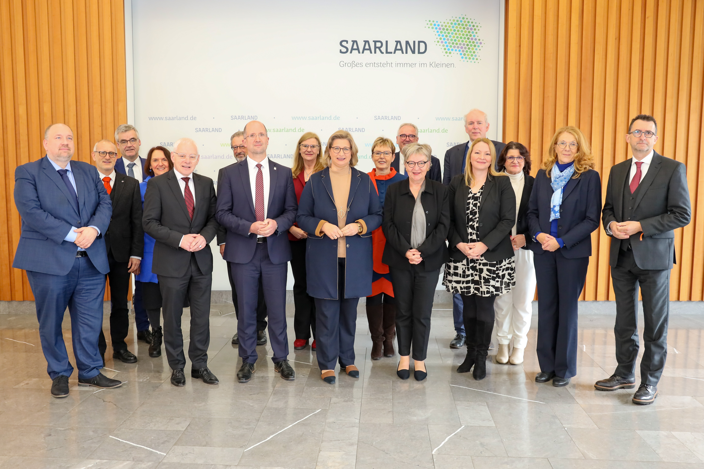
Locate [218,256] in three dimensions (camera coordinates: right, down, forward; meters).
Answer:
(-1.65, 0.27, 6.35)

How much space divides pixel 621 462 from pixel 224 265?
15.8ft

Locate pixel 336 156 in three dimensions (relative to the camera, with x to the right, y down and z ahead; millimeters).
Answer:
(-114, -558, 3670)

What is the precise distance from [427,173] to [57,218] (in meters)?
2.96

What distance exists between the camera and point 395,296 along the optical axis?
3.78 meters

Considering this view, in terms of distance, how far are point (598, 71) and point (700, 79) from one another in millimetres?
1122

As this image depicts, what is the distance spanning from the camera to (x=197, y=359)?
3.76 meters

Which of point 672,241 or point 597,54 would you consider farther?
point 597,54

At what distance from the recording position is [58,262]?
340 centimetres

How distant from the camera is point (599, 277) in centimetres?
600

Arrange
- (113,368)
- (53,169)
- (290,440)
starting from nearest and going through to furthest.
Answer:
(290,440)
(53,169)
(113,368)

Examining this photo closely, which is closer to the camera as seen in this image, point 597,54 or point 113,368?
point 113,368

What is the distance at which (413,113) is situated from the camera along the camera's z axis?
6.11 m

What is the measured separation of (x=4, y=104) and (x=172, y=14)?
85.2 inches

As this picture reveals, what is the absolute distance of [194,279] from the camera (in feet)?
12.1

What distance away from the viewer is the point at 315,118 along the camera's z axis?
20.1ft

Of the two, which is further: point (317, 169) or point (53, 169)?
point (317, 169)

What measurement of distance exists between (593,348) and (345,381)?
237 centimetres

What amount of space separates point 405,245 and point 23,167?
8.53ft

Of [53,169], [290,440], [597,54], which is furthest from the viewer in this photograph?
[597,54]

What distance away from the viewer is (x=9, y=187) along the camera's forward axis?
19.5 feet

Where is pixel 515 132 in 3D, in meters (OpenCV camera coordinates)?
(1.89, -1.18, 5.96)

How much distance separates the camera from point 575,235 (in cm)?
348
